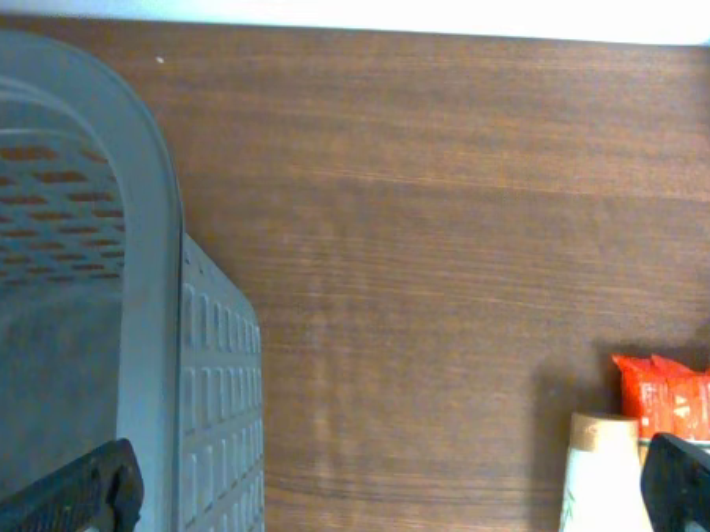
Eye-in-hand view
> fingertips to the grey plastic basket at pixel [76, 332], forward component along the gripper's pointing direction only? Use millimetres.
About 297 millimetres
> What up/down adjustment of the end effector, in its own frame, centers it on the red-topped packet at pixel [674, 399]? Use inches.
Down by 6.8 inches
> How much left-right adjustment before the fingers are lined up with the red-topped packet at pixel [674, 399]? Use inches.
Right by 8.3 inches
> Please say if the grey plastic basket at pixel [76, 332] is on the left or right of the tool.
Left
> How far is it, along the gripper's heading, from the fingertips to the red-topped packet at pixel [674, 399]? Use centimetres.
About 23.5 centimetres
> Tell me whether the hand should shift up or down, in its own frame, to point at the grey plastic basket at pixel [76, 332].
Down
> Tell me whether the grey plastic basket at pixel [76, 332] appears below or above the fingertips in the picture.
Above
